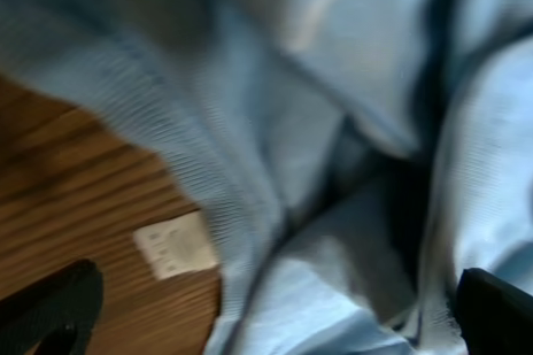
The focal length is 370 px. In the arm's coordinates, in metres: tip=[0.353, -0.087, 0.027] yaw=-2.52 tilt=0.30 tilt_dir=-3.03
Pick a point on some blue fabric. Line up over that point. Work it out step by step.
Blue fabric: pixel (301, 63)
Spot straight below the gripper: (254, 203)
Gap right in the image ~ 0.012 m
Gap up in the image ~ 0.047 m
Image right, in the arm's axes = (cos(yaw), sin(yaw)) = (cos(-2.52), sin(-2.52)) = (-0.813, -0.582)
Image up, in the arm's axes = (-sin(yaw), cos(yaw)) = (0.582, -0.813)
Move = gap right * image right + gap up * image up = 0.012 * (-0.813, -0.582) + 0.047 * (0.582, -0.813) = (0.018, -0.045) m
New position = tip + move = (0.353, -0.087) + (0.018, -0.045) = (0.371, -0.132) m
Distance to move = sqrt(0.018**2 + (-0.045)**2) = 0.048 m
Already lined up (within 0.02 m)? 0.048 >= 0.02, so no
